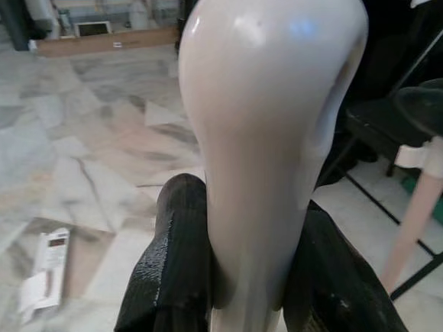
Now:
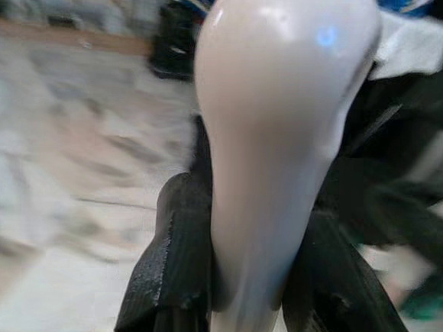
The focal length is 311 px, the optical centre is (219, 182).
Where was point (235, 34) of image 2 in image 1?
moved
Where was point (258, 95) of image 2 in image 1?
moved
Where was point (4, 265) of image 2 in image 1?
[89, 249]
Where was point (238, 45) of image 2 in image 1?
moved
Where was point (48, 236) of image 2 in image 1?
[119, 221]
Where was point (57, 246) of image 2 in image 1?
[128, 228]
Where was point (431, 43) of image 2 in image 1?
out of view
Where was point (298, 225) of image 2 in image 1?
on the gripper
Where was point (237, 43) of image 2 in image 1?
moved
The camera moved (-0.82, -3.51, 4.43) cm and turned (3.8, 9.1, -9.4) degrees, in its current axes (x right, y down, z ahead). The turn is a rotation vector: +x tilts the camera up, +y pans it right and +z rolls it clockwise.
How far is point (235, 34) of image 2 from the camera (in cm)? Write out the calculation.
Same point in image 1: it moved, so can't triangulate
Estimated depth ≈ 6.1 cm
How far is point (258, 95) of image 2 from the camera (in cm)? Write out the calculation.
Same point in image 1: it moved, so can't triangulate
Estimated depth ≈ 6.1 cm
